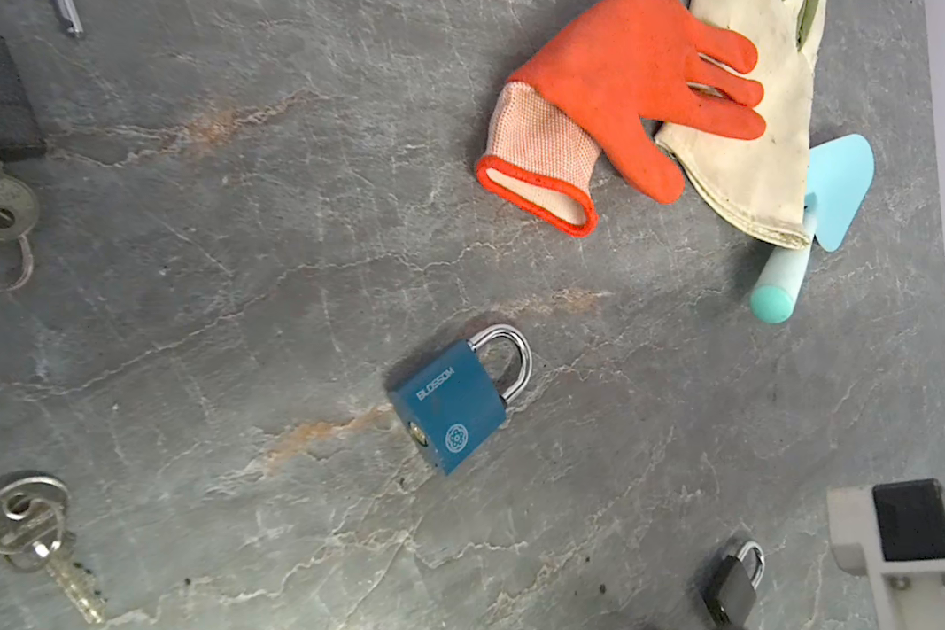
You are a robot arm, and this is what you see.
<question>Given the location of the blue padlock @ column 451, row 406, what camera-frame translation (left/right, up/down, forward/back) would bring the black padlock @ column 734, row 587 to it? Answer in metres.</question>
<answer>0.143 left, then 0.108 up, then 0.110 back</answer>
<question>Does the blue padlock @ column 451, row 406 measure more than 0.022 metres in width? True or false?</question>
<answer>True</answer>
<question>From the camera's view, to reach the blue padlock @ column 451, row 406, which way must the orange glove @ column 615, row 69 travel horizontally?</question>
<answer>left</answer>
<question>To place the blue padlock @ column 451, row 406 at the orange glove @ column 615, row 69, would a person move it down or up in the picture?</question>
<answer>up</answer>
